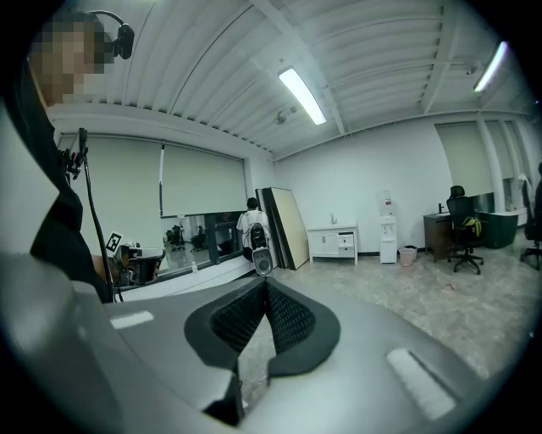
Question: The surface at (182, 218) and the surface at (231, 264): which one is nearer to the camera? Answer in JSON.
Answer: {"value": "surface at (182, 218)"}

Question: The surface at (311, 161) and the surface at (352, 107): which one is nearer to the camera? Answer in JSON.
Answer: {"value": "surface at (352, 107)"}

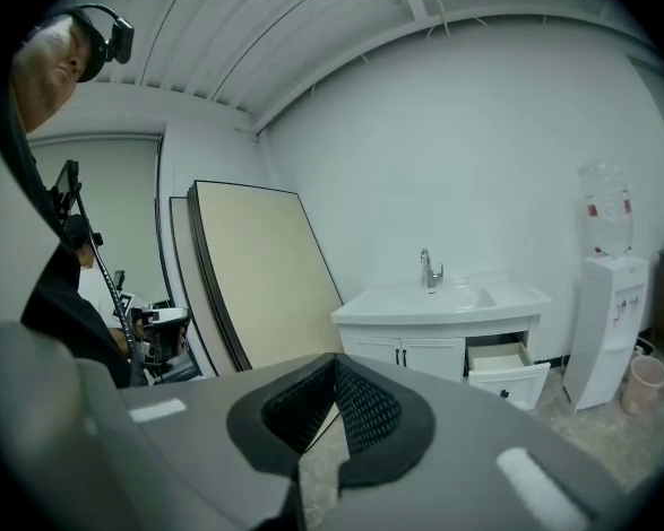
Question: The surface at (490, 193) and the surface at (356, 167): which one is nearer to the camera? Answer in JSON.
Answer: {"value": "surface at (490, 193)"}

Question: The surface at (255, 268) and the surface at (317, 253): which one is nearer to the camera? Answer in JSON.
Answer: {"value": "surface at (255, 268)"}

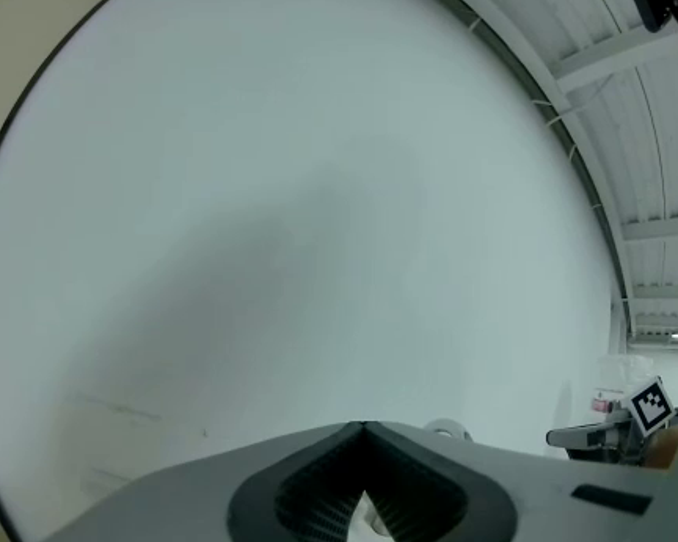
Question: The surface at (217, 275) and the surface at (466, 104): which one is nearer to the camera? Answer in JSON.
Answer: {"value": "surface at (217, 275)"}

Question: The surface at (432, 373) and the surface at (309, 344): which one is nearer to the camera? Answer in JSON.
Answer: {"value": "surface at (309, 344)"}

